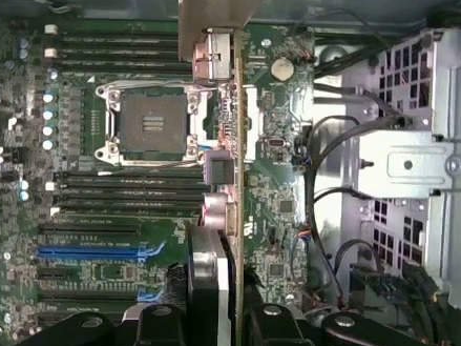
Measure the motherboard near (103, 124) to the processor chip near (154, 121), straight line. (Unit: inches) Round it. Tell me briefly.

As the crow flies, the motherboard near (103, 124) to the processor chip near (154, 121) is 2in.

How far from the camera would you say the motherboard near (103, 124) is in inches? Round it. Tell me briefly.

The distance from the camera to the motherboard near (103, 124) is 14in.

